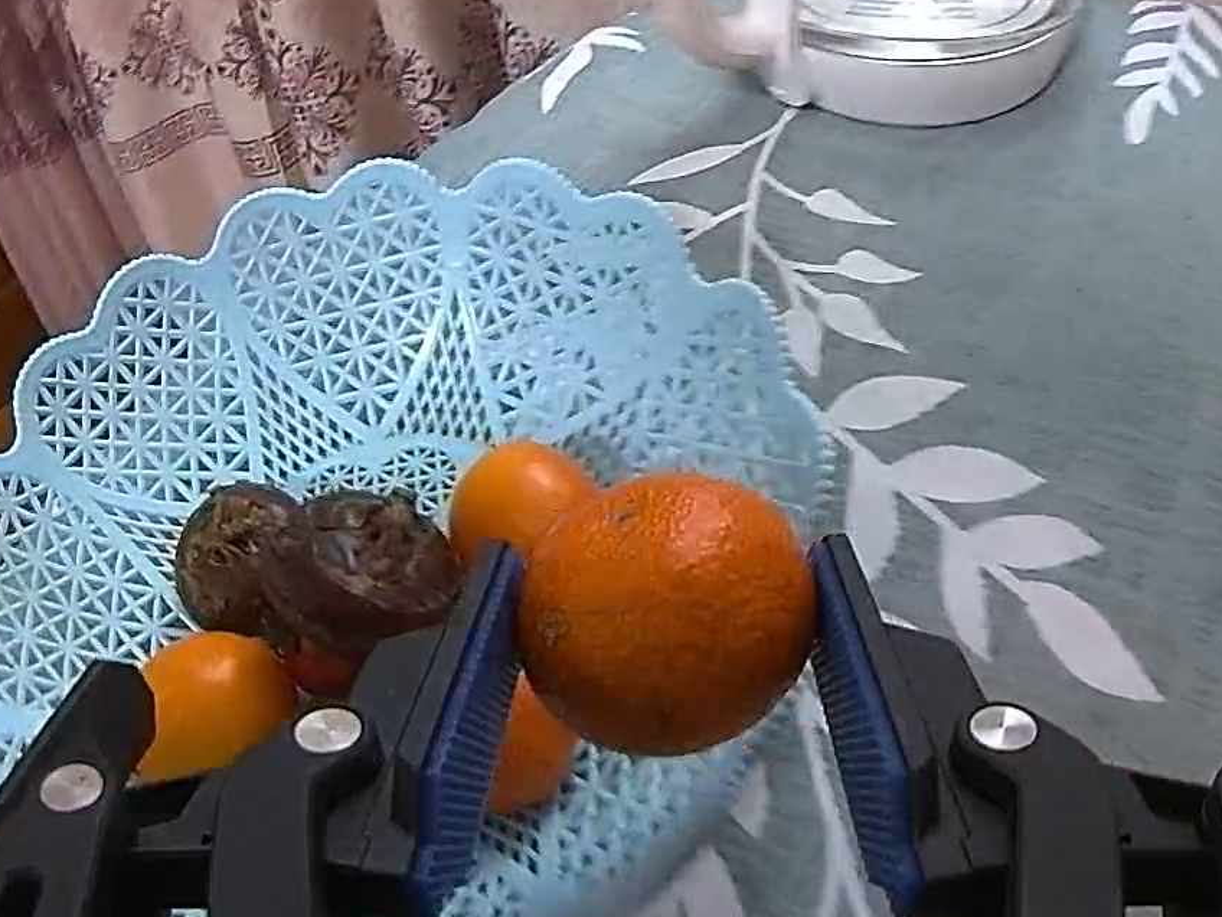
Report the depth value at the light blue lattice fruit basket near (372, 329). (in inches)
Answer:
I'd say 9.9 inches.
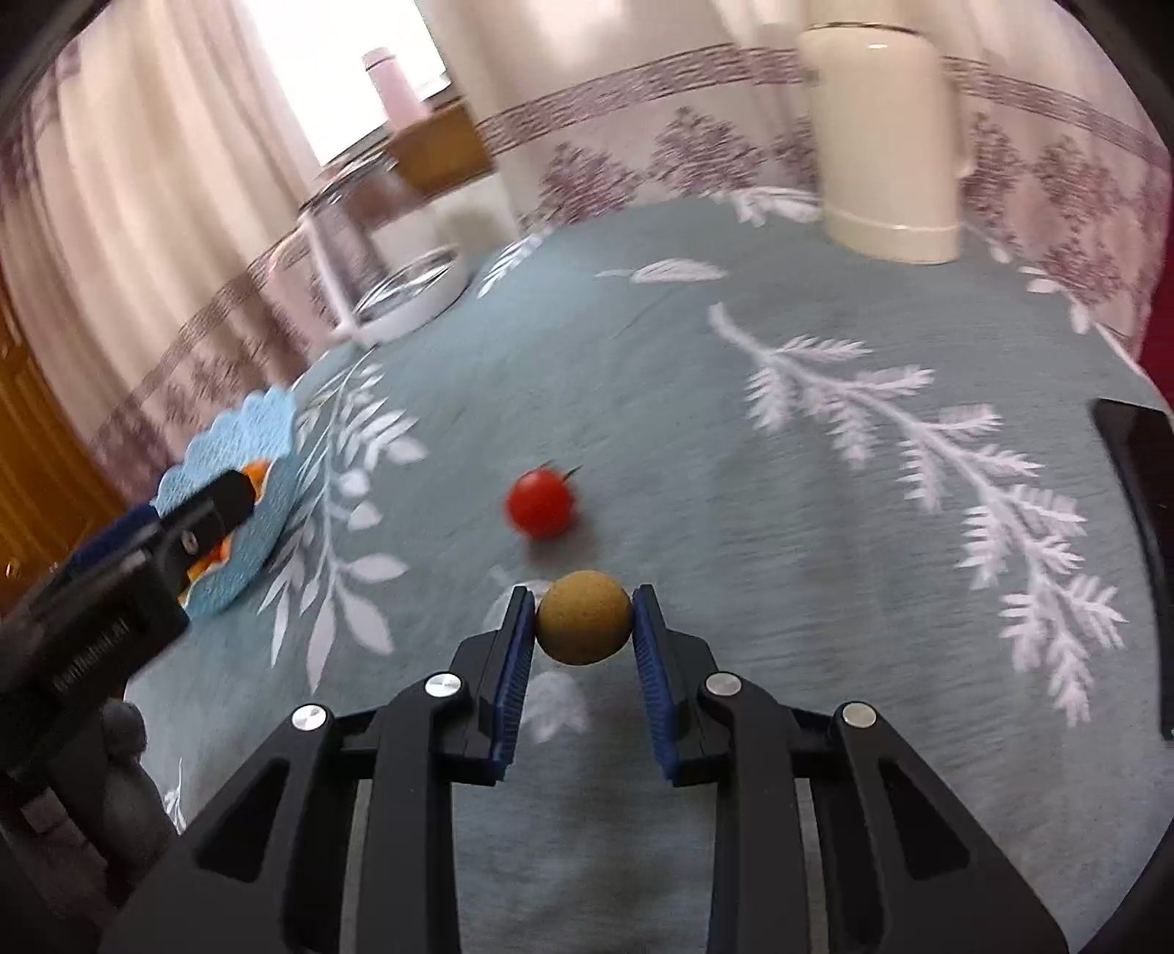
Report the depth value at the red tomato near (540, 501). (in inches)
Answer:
I'd say 6.8 inches.
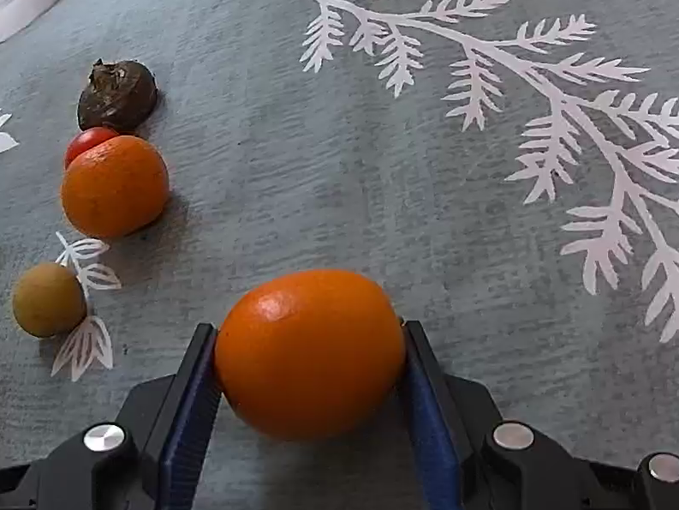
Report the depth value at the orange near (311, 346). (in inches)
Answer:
I'd say 3.8 inches.
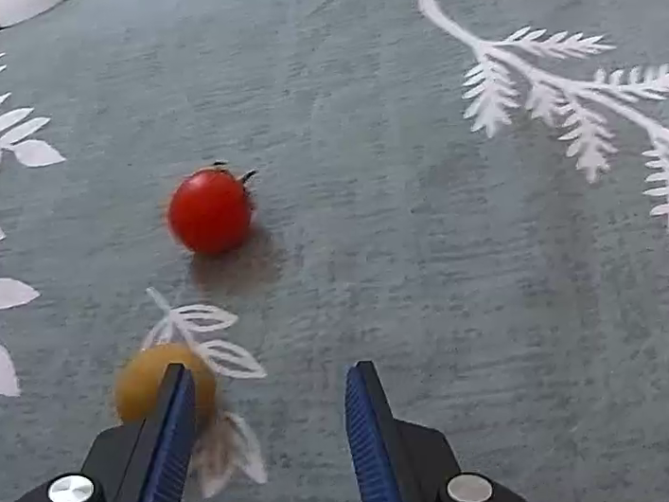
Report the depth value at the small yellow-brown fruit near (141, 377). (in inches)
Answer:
I'd say 5.8 inches.
